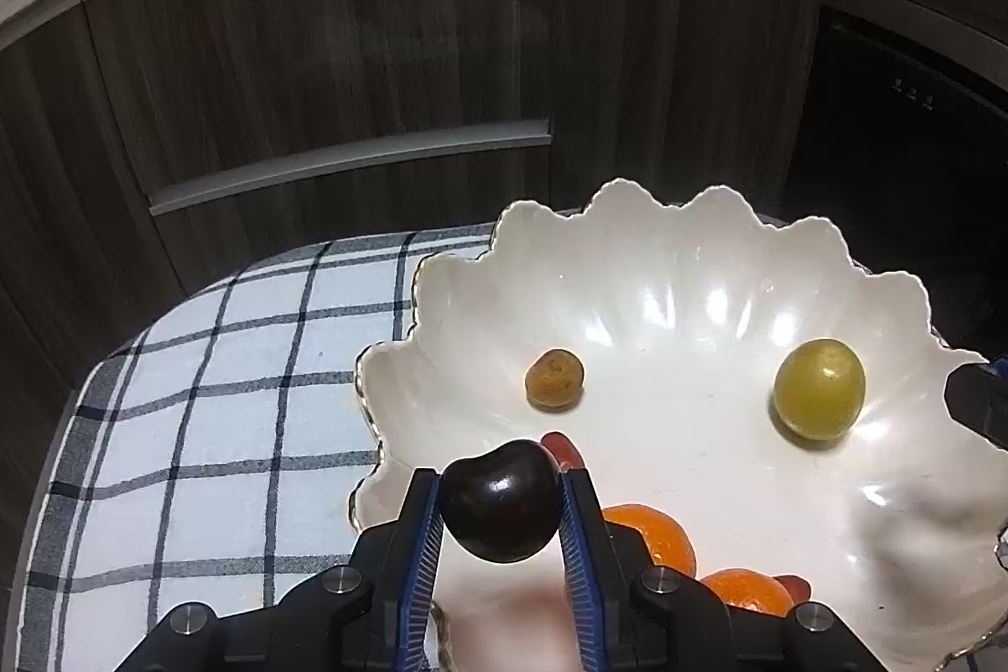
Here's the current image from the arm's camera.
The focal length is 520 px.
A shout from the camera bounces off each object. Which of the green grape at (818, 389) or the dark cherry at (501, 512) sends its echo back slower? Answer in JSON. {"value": "the green grape"}
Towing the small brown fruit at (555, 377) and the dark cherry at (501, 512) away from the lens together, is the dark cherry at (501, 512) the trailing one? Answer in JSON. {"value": "yes"}
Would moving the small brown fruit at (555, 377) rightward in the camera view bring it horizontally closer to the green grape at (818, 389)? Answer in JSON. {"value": "yes"}
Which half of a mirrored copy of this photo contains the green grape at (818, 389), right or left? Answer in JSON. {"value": "left"}
